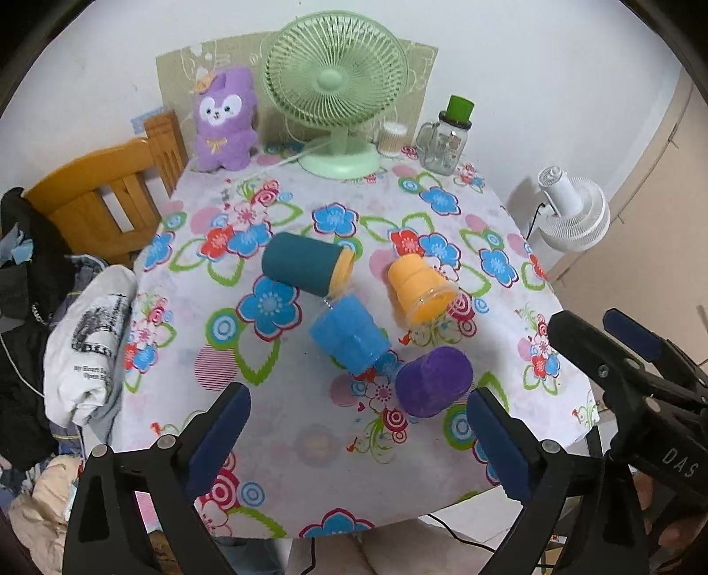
The camera is separated from pixel (276, 239) by 0.322 meters.
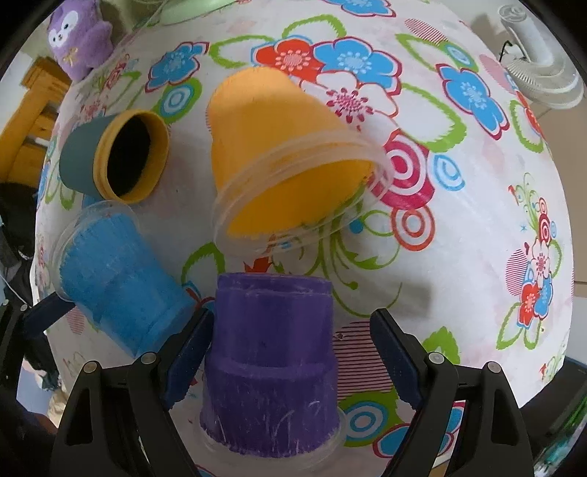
The camera is separated from pixel (128, 282) by 0.088 meters.
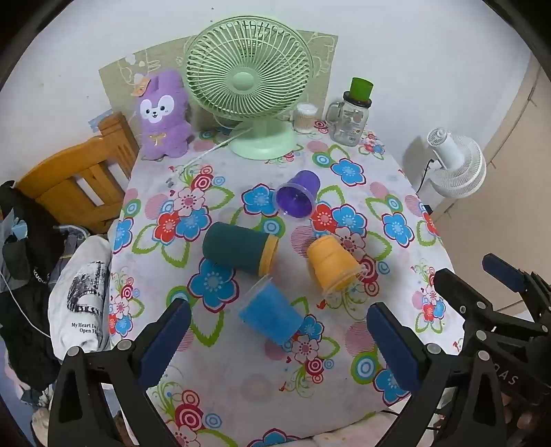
The camera is separated from pixel (387, 153) by 0.511 meters.
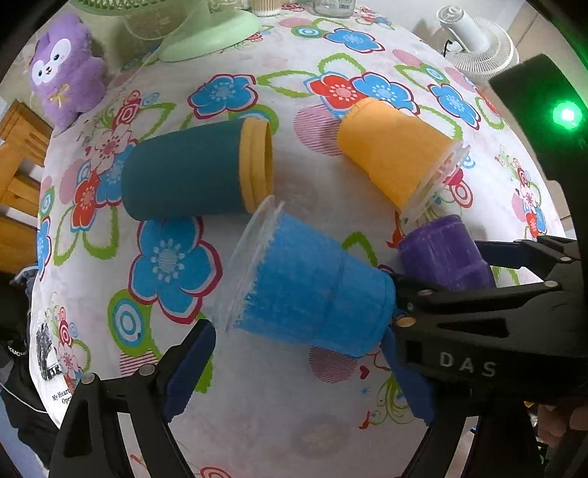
The camera is separated from pixel (133, 141) by 0.192 meters.
